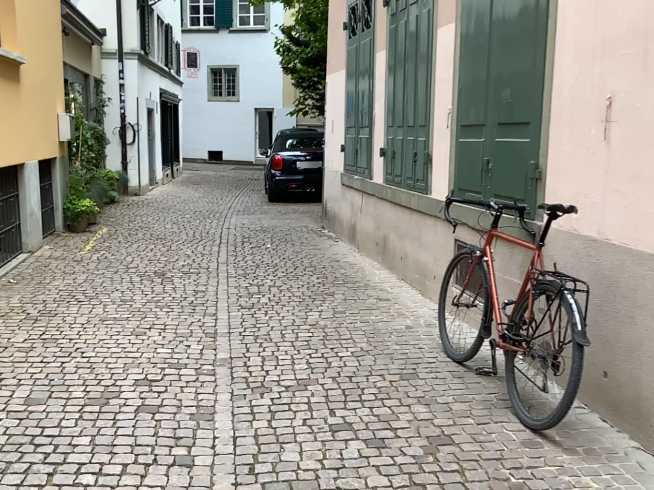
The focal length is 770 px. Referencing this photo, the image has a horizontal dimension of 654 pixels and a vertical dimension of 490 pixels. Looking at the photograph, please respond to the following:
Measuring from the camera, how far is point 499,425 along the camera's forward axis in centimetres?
381

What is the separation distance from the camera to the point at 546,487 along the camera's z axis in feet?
10.3

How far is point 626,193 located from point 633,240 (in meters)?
0.23

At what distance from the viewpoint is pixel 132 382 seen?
14.2ft

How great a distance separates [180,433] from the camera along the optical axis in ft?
12.0

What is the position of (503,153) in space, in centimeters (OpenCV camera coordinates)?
(111, -58, 499)

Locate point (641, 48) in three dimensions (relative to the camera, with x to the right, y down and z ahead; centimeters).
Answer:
(139, -87, 355)

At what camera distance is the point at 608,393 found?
12.5ft

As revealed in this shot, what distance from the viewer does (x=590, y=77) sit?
3.99m

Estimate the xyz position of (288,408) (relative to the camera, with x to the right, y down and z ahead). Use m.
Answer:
(-0.20, 0.86, 4.05)

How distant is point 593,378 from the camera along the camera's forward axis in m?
3.93

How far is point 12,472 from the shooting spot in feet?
10.3

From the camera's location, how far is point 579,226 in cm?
410
